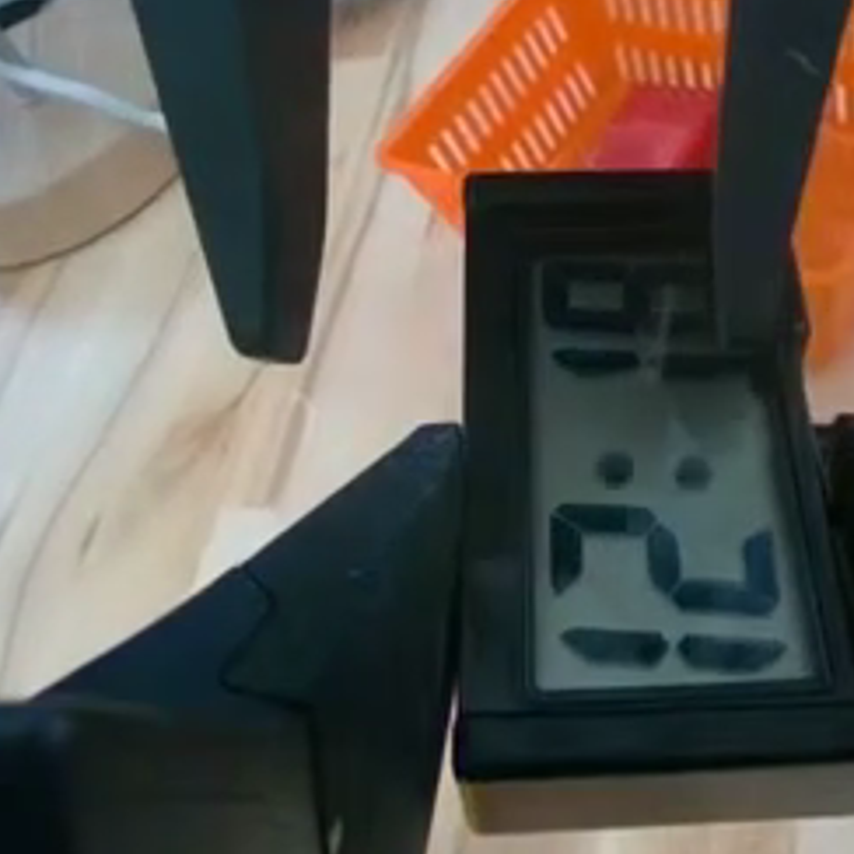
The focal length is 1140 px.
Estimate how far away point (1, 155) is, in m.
0.458
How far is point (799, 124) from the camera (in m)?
0.098
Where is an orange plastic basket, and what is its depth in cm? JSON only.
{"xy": [607, 22], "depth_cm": 40.3}
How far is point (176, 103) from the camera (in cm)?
10.4
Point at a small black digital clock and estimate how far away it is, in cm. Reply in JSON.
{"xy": [663, 680], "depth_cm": 8.8}
